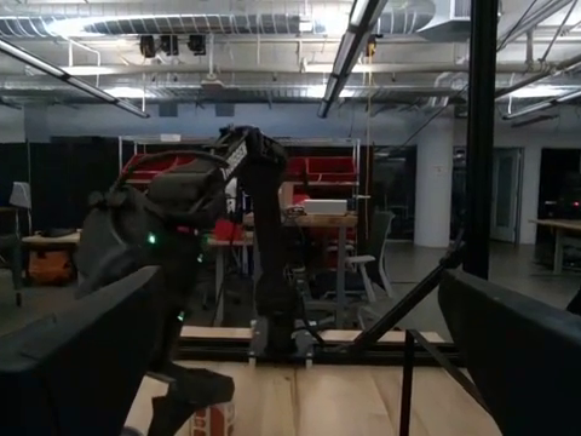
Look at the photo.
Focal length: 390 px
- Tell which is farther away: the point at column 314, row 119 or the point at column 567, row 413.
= point at column 314, row 119
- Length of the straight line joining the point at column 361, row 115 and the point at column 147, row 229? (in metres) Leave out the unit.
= 5.35
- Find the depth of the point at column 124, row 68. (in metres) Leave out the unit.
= 4.56
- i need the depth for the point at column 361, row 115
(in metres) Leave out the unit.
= 5.38
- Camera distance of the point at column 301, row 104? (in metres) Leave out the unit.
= 5.38
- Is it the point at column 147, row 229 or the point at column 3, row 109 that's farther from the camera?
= point at column 3, row 109
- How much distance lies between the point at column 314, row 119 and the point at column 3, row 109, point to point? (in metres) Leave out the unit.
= 4.25
